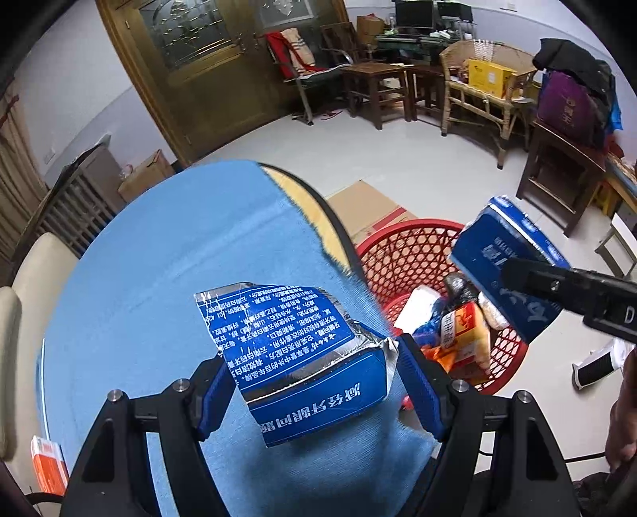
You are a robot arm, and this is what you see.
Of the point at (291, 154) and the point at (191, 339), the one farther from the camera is the point at (291, 154).
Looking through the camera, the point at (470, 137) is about 1400 millimetres away.
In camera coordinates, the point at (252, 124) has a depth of 2291 millimetres.
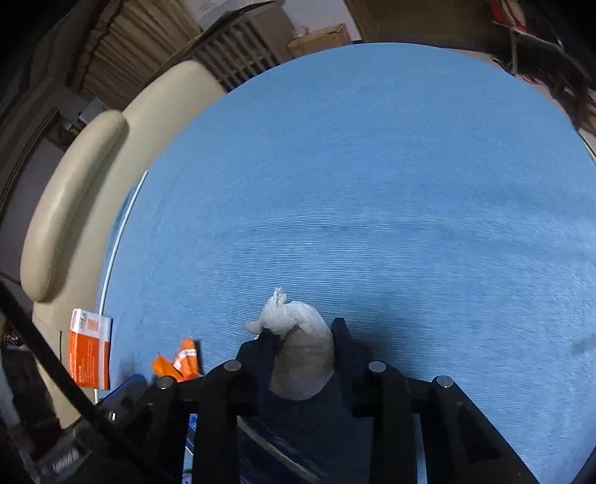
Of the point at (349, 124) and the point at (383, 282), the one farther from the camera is the point at (349, 124).
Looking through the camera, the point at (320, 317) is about 107 millimetres away.
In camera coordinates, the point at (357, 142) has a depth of 168 millimetres.
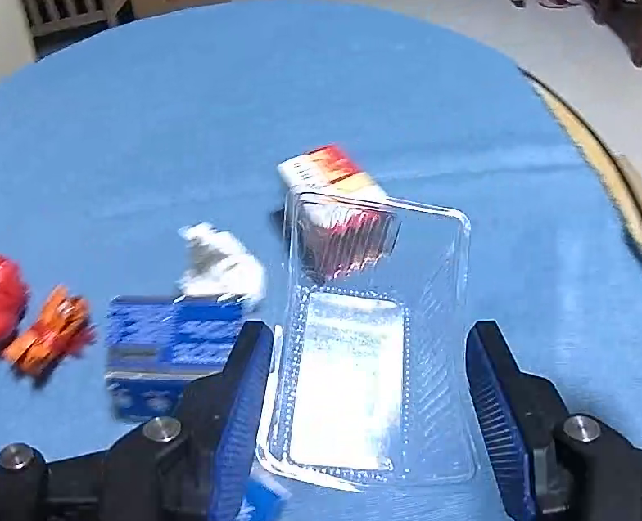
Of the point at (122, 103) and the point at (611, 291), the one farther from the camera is the point at (122, 103).
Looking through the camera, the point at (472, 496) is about 235 millimetres away.
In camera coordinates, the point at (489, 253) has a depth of 335 millimetres.
